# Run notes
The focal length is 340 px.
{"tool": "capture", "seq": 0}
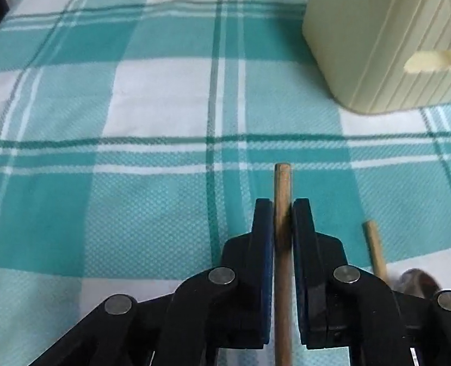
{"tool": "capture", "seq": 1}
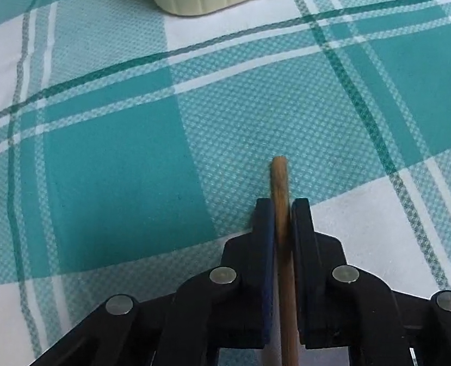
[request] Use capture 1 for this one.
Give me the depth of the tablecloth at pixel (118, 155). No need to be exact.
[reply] 15 centimeters.
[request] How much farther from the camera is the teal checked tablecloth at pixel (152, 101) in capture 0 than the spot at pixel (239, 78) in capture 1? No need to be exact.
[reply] 9 centimeters.
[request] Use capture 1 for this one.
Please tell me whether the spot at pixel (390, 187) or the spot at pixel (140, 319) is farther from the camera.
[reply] The spot at pixel (390, 187).
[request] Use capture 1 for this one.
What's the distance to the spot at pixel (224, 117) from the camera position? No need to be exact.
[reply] 15 centimeters.
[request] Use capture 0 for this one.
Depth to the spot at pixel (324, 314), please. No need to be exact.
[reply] 7 centimeters.
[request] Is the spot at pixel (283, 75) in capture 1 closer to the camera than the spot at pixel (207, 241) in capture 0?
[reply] Yep.
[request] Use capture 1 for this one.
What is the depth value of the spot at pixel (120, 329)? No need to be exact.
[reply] 6 centimeters.
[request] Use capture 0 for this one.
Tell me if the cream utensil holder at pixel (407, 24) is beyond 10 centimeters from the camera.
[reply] Yep.
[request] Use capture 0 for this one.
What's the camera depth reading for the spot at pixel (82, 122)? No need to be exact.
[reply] 23 centimeters.
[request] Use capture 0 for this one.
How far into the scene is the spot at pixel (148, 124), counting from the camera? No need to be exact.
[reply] 23 centimeters.
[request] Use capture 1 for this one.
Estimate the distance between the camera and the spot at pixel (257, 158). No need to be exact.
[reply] 14 centimeters.
